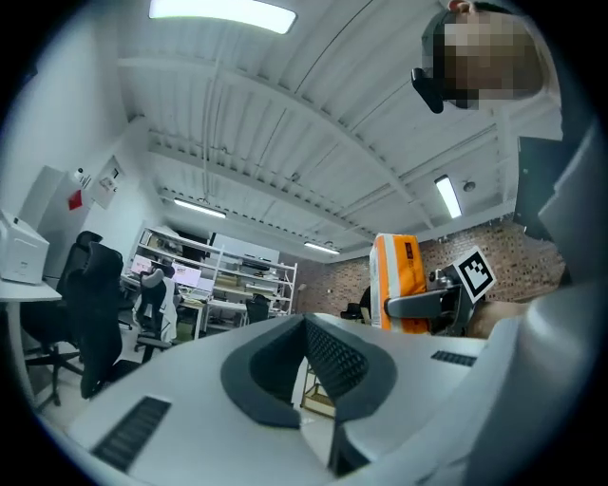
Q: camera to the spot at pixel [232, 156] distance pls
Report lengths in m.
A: I'd estimate 2.648 metres.
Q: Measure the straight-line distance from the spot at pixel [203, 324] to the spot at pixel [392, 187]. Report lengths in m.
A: It comes to 5.573 metres.
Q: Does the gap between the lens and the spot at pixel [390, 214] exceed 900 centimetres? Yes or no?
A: No.
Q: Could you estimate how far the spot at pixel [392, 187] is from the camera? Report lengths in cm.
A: 282.0 centimetres.
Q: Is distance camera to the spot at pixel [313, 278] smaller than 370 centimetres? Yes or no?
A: No.
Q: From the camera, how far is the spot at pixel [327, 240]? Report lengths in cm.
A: Looks like 621.0 centimetres.
